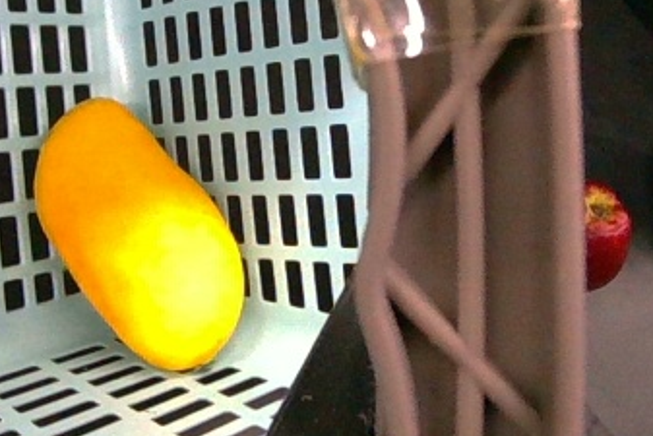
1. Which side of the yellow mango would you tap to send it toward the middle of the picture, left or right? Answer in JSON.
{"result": "left"}
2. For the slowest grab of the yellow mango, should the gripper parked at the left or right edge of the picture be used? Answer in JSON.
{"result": "right"}
